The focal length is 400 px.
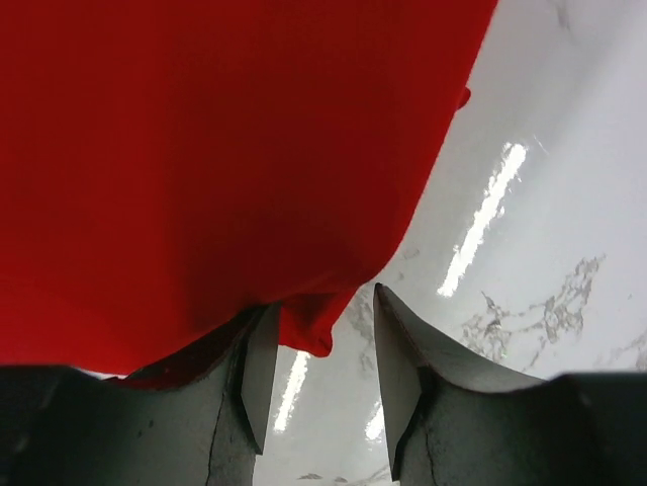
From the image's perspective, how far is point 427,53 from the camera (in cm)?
11.3

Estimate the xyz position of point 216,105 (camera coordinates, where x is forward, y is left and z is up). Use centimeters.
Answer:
(11.4, 3.2, 4.0)

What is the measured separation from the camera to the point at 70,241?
124mm

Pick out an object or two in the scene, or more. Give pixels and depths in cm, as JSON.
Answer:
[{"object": "red shirt", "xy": [203, 152], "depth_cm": 12.0}]

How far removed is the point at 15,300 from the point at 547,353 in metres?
0.23

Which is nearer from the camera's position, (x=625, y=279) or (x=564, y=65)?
(x=564, y=65)

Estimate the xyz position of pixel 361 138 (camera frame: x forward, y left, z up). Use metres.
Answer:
(0.123, -0.010, 0.033)

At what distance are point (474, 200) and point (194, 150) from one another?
0.328 feet

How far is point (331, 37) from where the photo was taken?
0.11 m

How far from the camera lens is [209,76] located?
10.9 cm

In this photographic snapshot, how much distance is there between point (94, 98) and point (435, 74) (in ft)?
0.32

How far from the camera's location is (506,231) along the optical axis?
15.8 cm

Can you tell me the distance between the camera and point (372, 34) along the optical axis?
0.355 ft

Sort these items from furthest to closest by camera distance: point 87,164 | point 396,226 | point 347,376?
1. point 347,376
2. point 396,226
3. point 87,164

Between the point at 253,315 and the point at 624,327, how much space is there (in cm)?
19.8

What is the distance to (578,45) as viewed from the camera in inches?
4.84

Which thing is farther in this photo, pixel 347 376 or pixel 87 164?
pixel 347 376

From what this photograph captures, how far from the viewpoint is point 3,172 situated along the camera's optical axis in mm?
113
